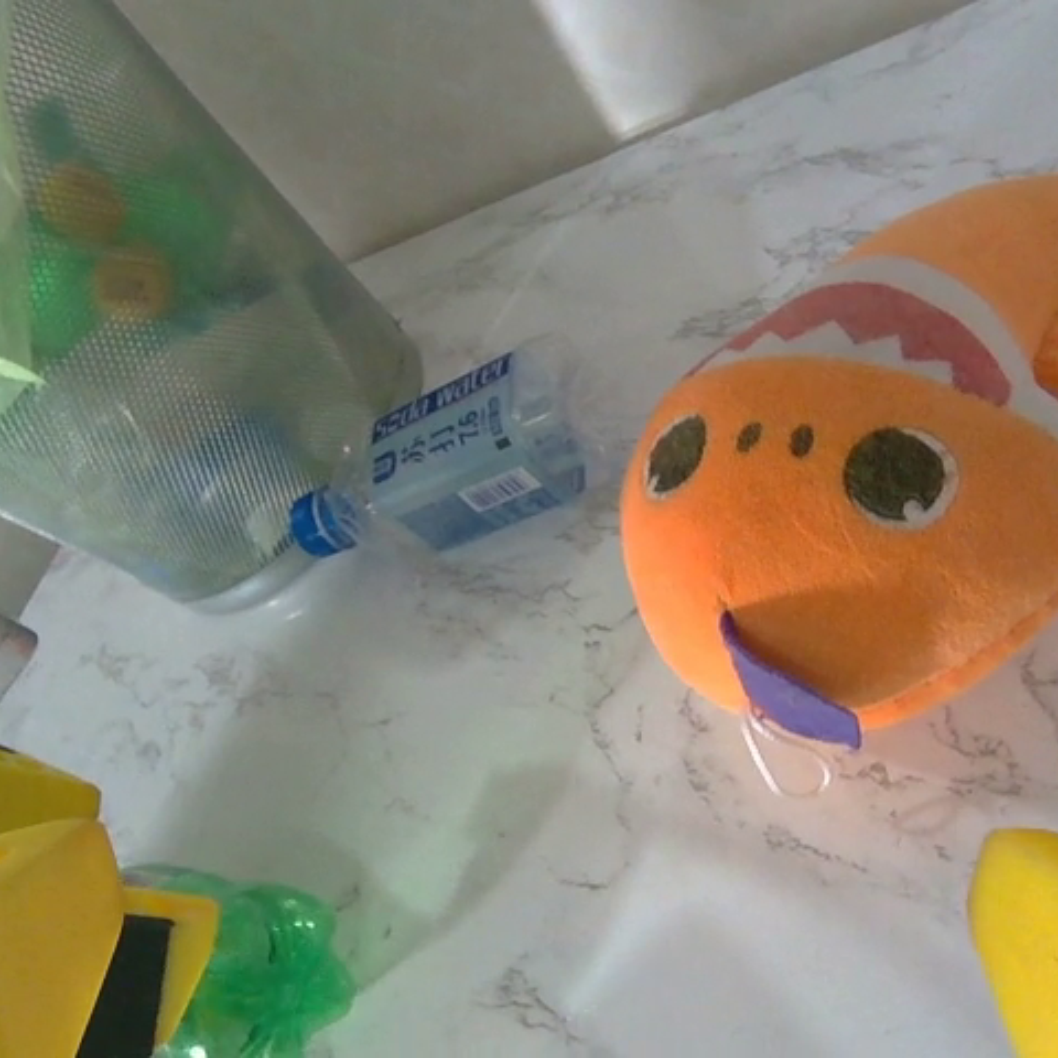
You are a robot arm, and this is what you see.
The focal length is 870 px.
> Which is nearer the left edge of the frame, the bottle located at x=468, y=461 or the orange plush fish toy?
the bottle
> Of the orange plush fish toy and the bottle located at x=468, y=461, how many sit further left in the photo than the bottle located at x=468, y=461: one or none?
none
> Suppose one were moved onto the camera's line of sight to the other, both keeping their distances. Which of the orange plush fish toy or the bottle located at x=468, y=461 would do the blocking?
the orange plush fish toy
